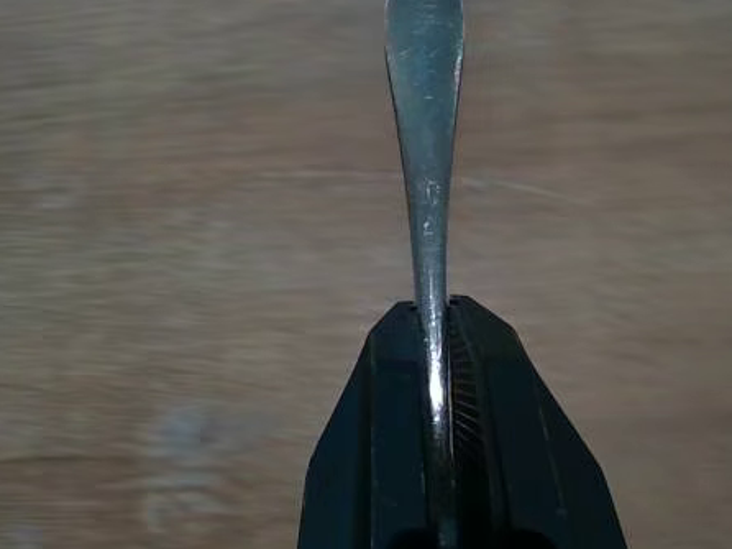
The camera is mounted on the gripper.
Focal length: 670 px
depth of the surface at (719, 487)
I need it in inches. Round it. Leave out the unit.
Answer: 5
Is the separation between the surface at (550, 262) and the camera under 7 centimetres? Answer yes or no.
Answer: No
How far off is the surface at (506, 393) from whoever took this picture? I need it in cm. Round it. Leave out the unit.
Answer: 8
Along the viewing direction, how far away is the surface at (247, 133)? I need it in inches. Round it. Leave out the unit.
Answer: 6
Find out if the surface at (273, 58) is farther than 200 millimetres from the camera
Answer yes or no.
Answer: No
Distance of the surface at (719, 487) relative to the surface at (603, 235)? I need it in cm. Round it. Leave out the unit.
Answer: 5
